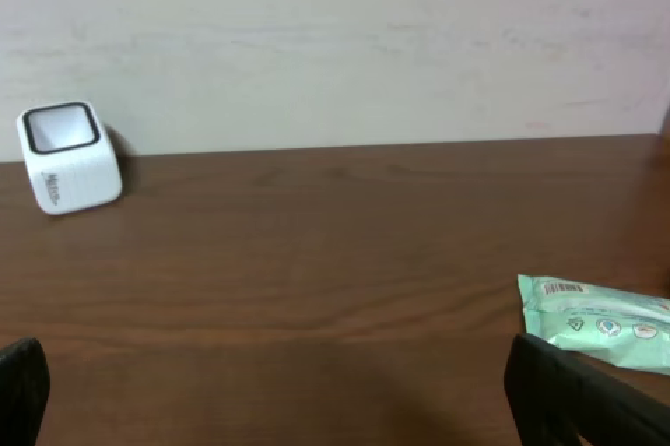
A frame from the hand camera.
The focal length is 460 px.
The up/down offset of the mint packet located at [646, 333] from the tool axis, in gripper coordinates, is 12 cm down.
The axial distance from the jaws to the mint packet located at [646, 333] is 16 cm.
